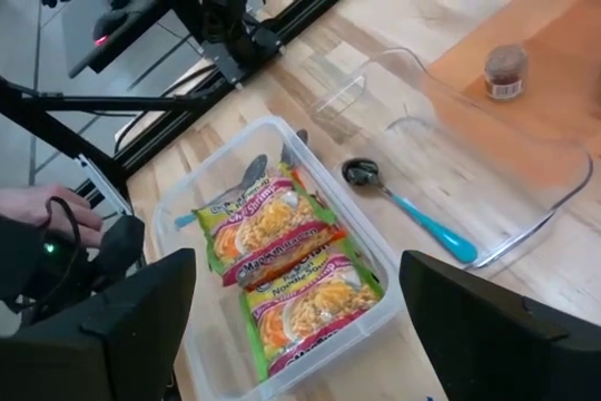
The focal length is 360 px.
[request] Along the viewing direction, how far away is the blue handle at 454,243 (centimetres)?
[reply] 37.9
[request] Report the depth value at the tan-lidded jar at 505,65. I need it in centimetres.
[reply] 39.7
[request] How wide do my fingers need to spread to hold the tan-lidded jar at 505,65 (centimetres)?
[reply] 4.6
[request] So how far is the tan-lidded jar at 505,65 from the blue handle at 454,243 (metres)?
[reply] 0.207
